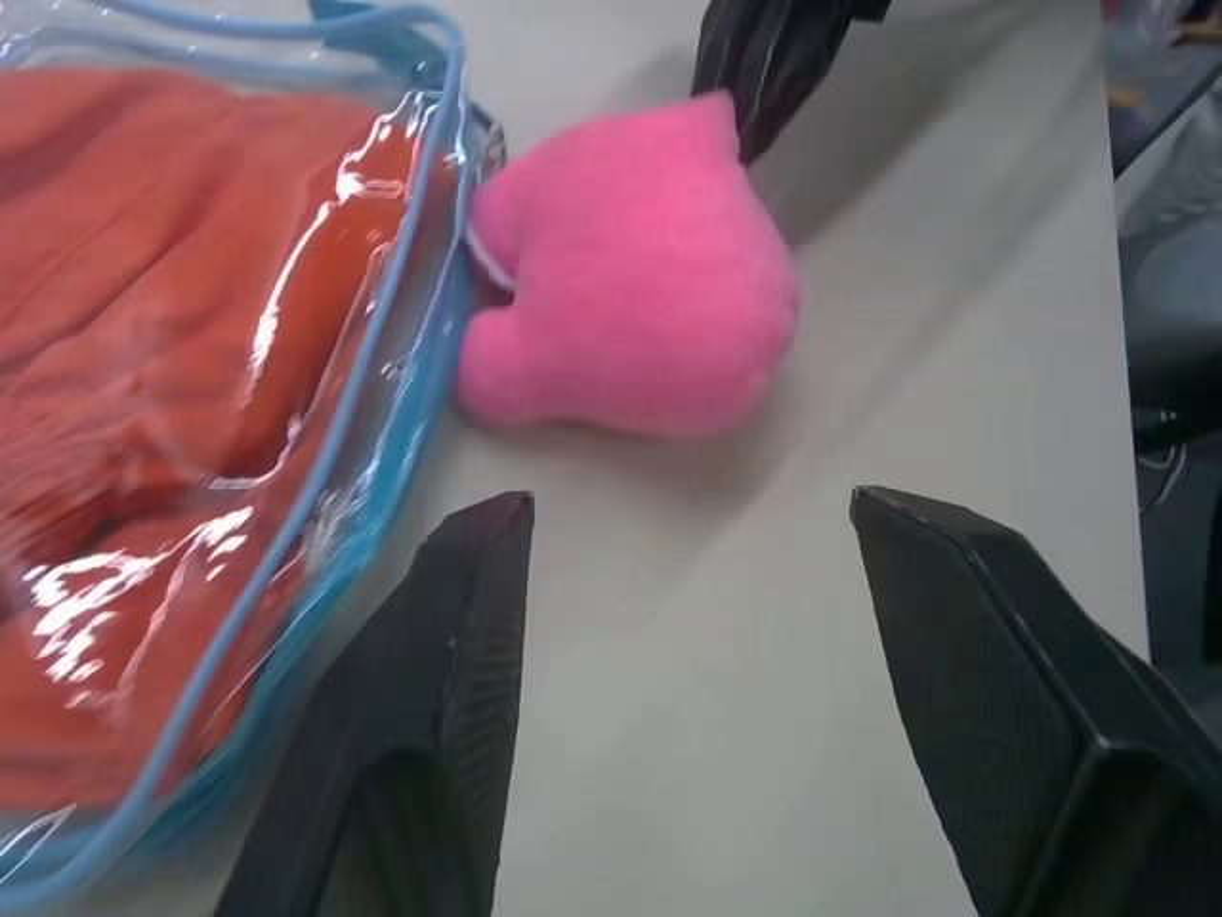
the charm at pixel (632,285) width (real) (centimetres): 7.9
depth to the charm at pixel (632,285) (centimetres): 17.2
